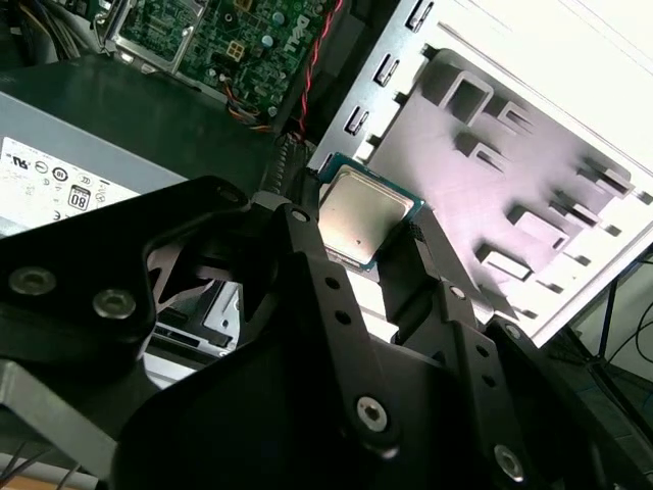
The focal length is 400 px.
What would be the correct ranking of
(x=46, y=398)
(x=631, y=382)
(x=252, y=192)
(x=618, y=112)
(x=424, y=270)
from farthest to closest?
(x=631, y=382)
(x=618, y=112)
(x=252, y=192)
(x=424, y=270)
(x=46, y=398)

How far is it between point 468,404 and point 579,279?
42.5 cm

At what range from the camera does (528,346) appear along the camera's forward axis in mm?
110

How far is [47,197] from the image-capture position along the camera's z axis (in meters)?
0.192

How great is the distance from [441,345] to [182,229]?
6.7cm

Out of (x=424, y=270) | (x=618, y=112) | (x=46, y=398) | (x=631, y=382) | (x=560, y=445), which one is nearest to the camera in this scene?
(x=46, y=398)

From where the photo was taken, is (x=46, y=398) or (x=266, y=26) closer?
(x=46, y=398)

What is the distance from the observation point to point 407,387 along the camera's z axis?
0.079 meters

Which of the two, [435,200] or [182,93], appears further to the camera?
[435,200]

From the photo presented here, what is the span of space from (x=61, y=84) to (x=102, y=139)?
0.172 feet

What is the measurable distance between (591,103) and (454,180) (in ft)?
0.407

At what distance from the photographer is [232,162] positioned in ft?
0.762

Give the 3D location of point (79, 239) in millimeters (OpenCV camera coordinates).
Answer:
(-46, -1, 75)

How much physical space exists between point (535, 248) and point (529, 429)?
1.109 feet

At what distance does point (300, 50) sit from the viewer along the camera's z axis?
0.291 m

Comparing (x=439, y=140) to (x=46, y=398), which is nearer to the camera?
(x=46, y=398)

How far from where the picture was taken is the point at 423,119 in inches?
13.00

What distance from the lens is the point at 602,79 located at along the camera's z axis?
320mm

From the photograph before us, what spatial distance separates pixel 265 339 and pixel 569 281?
0.441m

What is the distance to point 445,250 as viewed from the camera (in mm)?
304

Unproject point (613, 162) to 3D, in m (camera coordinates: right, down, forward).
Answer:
(0.253, -0.070, 0.350)

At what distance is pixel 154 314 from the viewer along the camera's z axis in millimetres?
69

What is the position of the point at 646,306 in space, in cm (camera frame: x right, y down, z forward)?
(110.0, 21.9, 136.8)
